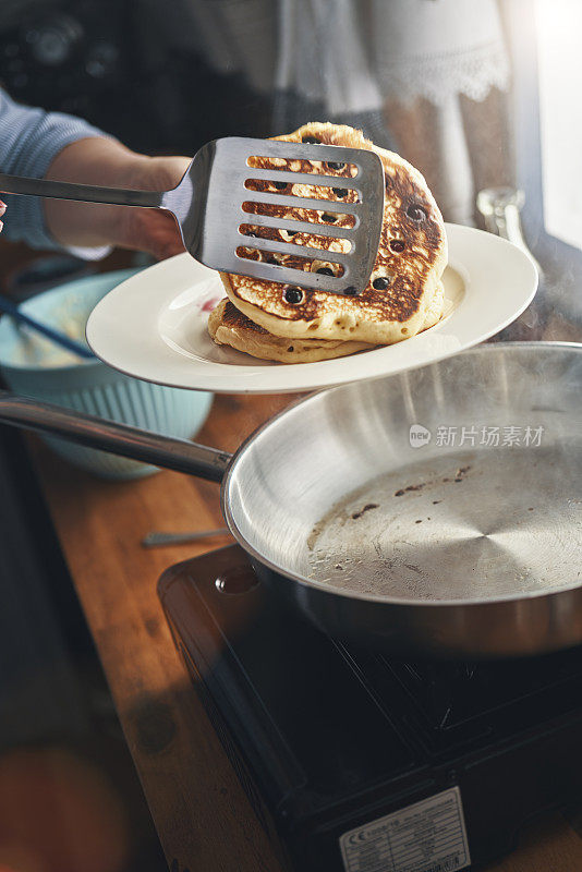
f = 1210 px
Would the spatula slotted head be more than 140 cm from the camera in this shot? (Y/N)
Answer:
N
Give the depth of the white ceramic plate relative to the camera.
Answer:
It's 68.3 cm away.
Looking at this photo, is the golden brown pancake seen at <392, 266> or point <448, 101> farther from where the picture was taken?
Answer:
I'd go with point <448, 101>.
How far away from the viewer does point <347, 443> sit?
Answer:
Roughly 81.9 cm.
